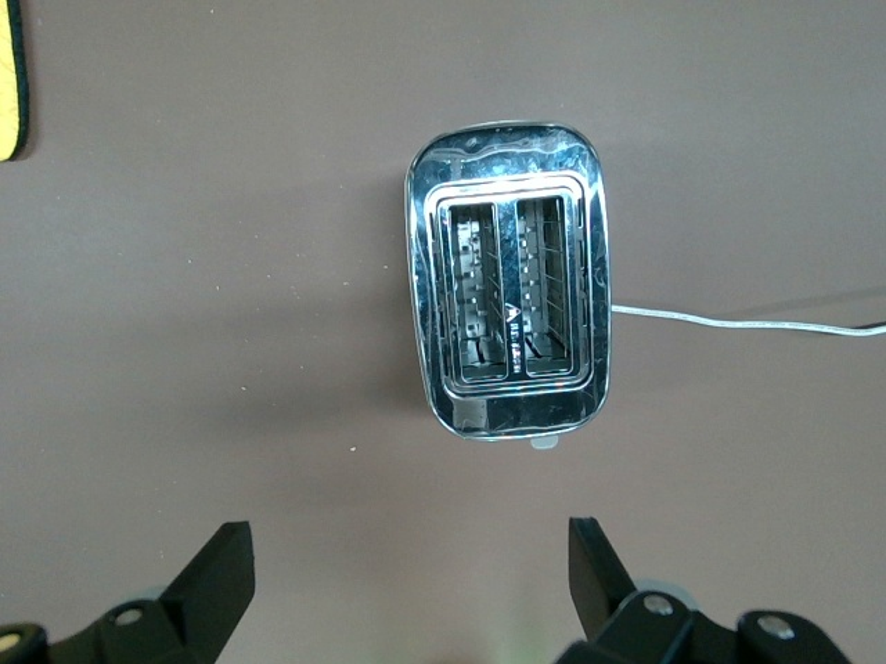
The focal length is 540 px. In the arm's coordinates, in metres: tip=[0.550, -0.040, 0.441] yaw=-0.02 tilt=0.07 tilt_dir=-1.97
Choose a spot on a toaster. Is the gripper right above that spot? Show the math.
Toaster: pixel (508, 277)
Going straight down, the gripper lands at: (438, 349)
Offset right in the picture ≈ 0.055 m
Offset up in the picture ≈ 0.055 m
Picture right, in the arm's axes = (cos(yaw), sin(yaw)) = (cos(-0.02), sin(-0.02)) = (1.000, -0.020)
Picture up, in the arm's axes = (-sin(yaw), cos(yaw)) = (0.020, 1.000)
Move = offset right × picture right + offset up × picture up = 0.055 × (1.000, -0.020) + 0.055 × (0.020, 1.000) = (0.056, 0.054) m
New position = tip + move = (0.550, -0.040) + (0.056, 0.054) = (0.606, 0.014) m
Length of the move = √(0.056² + 0.054²) = 0.078 m
Lined up (within 0.02 m)? 0.078 ≥ 0.02, so no
